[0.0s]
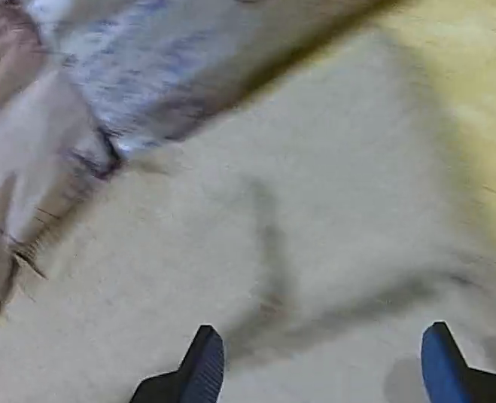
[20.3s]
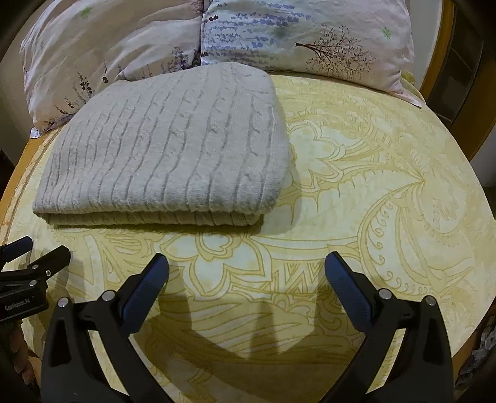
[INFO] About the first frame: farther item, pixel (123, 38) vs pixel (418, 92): pixel (123, 38)
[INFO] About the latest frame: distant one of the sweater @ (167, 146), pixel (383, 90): pixel (383, 90)
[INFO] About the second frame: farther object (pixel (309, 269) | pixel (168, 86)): pixel (168, 86)
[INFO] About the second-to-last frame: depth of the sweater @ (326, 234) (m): 0.208
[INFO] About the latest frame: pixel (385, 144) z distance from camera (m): 0.177
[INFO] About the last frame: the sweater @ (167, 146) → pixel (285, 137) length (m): 0.078
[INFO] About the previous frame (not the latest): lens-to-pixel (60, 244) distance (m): 0.395
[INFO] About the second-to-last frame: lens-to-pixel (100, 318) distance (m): 0.296
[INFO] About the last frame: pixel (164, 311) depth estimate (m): 0.097
